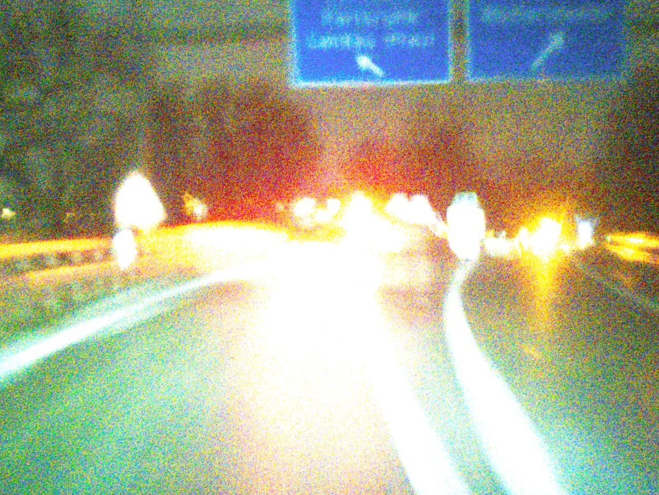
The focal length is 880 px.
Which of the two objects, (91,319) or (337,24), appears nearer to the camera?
(91,319)

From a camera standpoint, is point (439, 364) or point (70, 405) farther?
point (439, 364)

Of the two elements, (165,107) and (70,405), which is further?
(165,107)

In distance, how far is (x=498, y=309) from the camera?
16.9 metres

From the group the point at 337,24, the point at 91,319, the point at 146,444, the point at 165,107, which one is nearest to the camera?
the point at 146,444

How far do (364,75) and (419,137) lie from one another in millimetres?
2266

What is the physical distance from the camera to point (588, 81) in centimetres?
2482

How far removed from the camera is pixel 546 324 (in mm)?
14496

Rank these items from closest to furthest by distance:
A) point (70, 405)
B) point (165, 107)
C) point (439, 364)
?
1. point (70, 405)
2. point (439, 364)
3. point (165, 107)

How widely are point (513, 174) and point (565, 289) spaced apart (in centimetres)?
341

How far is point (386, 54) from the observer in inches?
970

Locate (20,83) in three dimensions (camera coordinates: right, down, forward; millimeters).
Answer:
(-7965, -4038, 22424)

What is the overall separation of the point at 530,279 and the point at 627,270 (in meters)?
2.62

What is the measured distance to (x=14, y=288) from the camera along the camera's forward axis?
12.1 metres

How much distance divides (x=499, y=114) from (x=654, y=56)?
4446 millimetres

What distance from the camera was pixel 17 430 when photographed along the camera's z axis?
6.47 m

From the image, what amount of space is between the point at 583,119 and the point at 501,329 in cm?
1310

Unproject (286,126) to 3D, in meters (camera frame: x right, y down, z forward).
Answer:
(-1.20, -3.22, 24.71)

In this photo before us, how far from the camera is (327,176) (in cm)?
2494

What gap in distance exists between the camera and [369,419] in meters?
7.25

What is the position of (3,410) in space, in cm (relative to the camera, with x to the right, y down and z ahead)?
(-263, 125, 706)

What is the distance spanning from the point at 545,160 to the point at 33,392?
19.7m

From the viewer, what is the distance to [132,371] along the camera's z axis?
357 inches
